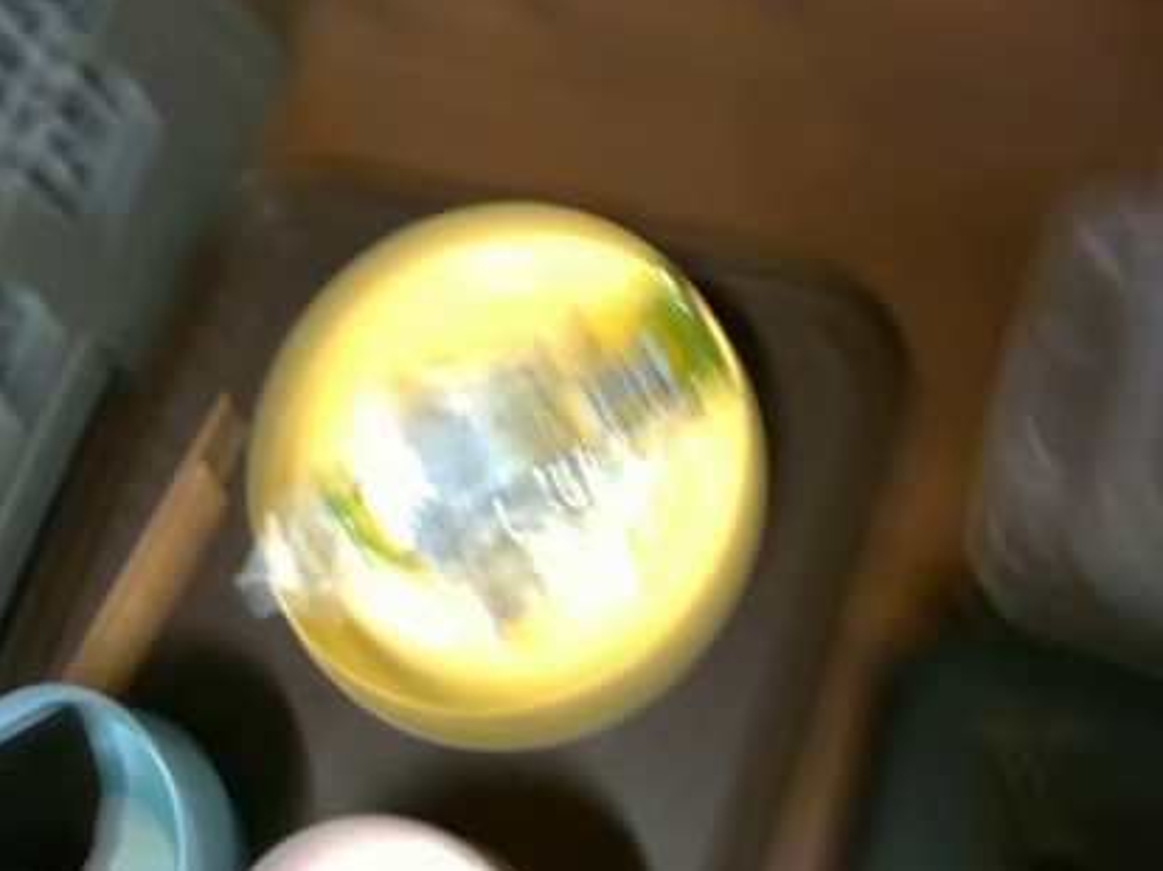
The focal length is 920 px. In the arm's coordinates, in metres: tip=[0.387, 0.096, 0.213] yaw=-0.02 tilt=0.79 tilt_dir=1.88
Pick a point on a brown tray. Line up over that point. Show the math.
Brown tray: pixel (625, 816)
Where the gripper would land: (736, 749)
Offset right in the picture ≈ -0.037 m
Offset up in the picture ≈ -0.021 m
Picture right, in the arm's axes = (cos(yaw), sin(yaw)) = (cos(-0.02), sin(-0.02)) = (1.000, -0.020)
Picture up, in the arm's axes = (-sin(yaw), cos(yaw)) = (0.020, 1.000)
Move = offset right × picture right + offset up × picture up = -0.037 × (1.000, -0.020) + (-0.021) × (0.020, 1.000) = (-0.037, -0.020) m
New position = tip + move = (0.387, 0.096) + (-0.037, -0.020) = (0.350, 0.076) m
Length of the move = √((-0.037)² + (-0.020)²) = 0.042 m
Lined up before the move (within 0.02 m)? 0.042 ≥ 0.02, so no
